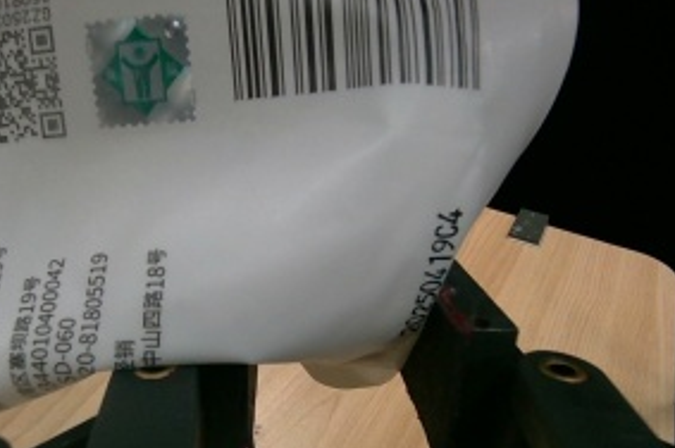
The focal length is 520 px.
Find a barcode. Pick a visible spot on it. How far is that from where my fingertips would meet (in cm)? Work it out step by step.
Where the fingertips would meet: pixel (321, 292), depth ≈ 11.4 cm
Barcode: pixel (330, 29), depth ≈ 6.4 cm
Ahead = object depth - fingertip depth = 6.4 - 11.4 = -5.0 cm
Right of the fingertips ≈ -0.3 cm
Down from the fingertips ≈ -3.6 cm
Distance = sqrt(ahead^2 + right^2 + down^2) = sqrt((-5.0)^2 + (-0.3)^2 + (-3.6)^2) = 6.2 cm
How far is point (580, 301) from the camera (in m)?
0.305
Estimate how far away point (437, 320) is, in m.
0.077
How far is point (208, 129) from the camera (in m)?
0.068
